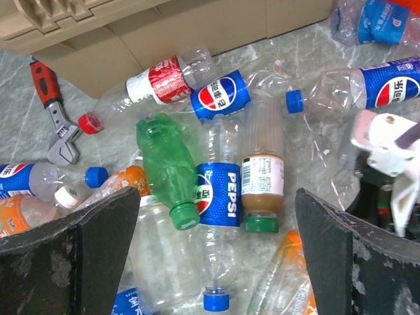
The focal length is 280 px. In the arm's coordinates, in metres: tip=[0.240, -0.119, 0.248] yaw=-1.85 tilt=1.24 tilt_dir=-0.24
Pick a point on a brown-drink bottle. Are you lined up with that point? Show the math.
Brown-drink bottle: pixel (262, 171)
Where the gripper would land if it went straight down: (246, 234)
Offset right in the picture ≈ 0.023 m
Offset up in the picture ≈ 0.068 m
Picture right, in the arm's axes = (cos(yaw), sin(yaw)) = (cos(-1.85), sin(-1.85)) = (-0.276, -0.961)
Picture up, in the arm's axes = (-sin(yaw), cos(yaw)) = (0.961, -0.276)
Move = offset right · picture right + offset up · picture up = 0.023 · (-0.276, -0.961) + 0.068 · (0.961, -0.276) = (0.059, -0.041) m
Goal = tip + move = (0.240, -0.119) + (0.059, -0.041) = (0.299, -0.160) m
Length of the move = √(0.059² + (-0.041)²) = 0.072 m
Lined up (within 0.02 m)? 0.072 ≥ 0.02, so no
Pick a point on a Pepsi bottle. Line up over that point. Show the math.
Pepsi bottle: pixel (221, 190)
Where the gripper would land if it went straight down: (246, 234)
Offset right in the picture ≈ -0.027 m
Offset up in the picture ≈ 0.046 m
Picture right, in the arm's axes = (cos(yaw), sin(yaw)) = (cos(-1.85), sin(-1.85)) = (-0.276, -0.961)
Picture up, in the arm's axes = (-sin(yaw), cos(yaw)) = (0.961, -0.276)
Move = offset right · picture right + offset up · picture up = -0.027 · (-0.276, -0.961) + 0.046 · (0.961, -0.276) = (0.052, 0.013) m
Goal = tip + move = (0.240, -0.119) + (0.052, 0.013) = (0.292, -0.106) m
Length of the move = √(0.052² + 0.013²) = 0.054 m
Lined up to begin with (within 0.02 m)? 0.054 ≥ 0.02, so no
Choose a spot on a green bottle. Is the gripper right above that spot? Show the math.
Green bottle: pixel (168, 164)
Where the gripper would land if it went straight down: (246, 234)
Offset right in the picture ≈ -0.089 m
Offset up in the picture ≈ 0.076 m
Picture right, in the arm's axes = (cos(yaw), sin(yaw)) = (cos(-1.85), sin(-1.85)) = (-0.276, -0.961)
Picture up, in the arm's axes = (-sin(yaw), cos(yaw)) = (0.961, -0.276)
Move = offset right · picture right + offset up · picture up = -0.089 · (-0.276, -0.961) + 0.076 · (0.961, -0.276) = (0.098, 0.065) m
Goal = tip + move = (0.240, -0.119) + (0.098, 0.065) = (0.338, -0.054) m
Length of the move = √(0.098² + 0.065²) = 0.118 m
Lined up (within 0.02 m)? 0.118 ≥ 0.02, so no
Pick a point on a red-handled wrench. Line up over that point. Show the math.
Red-handled wrench: pixel (54, 108)
Where the gripper would land if it went straight down: (246, 234)
Offset right in the picture ≈ -0.321 m
Offset up in the picture ≈ 0.205 m
Picture right, in the arm's axes = (cos(yaw), sin(yaw)) = (cos(-1.85), sin(-1.85)) = (-0.276, -0.961)
Picture up, in the arm's axes = (-sin(yaw), cos(yaw)) = (0.961, -0.276)
Move = offset right · picture right + offset up · picture up = -0.321 · (-0.276, -0.961) + 0.205 · (0.961, -0.276) = (0.286, 0.252) m
Goal = tip + move = (0.240, -0.119) + (0.286, 0.252) = (0.526, 0.133) m
Length of the move = √(0.286² + 0.252²) = 0.381 m
Lined up to begin with (within 0.02 m)? 0.381 ≥ 0.02, so no
